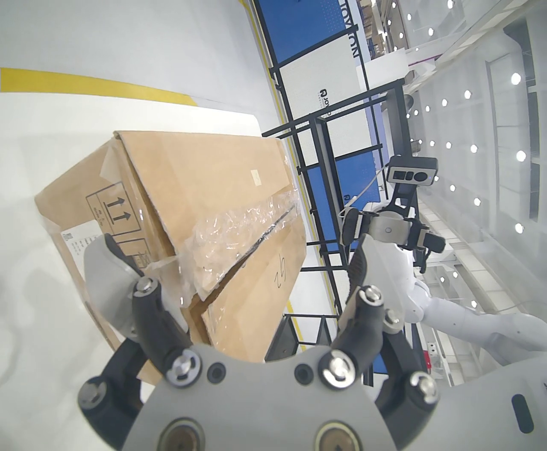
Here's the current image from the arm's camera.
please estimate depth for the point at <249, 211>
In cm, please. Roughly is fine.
22

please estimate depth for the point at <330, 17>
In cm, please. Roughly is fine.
224

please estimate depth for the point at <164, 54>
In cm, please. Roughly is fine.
118

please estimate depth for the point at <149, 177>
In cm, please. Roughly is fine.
12

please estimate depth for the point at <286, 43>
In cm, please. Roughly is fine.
256

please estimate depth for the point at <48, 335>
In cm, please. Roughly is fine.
18

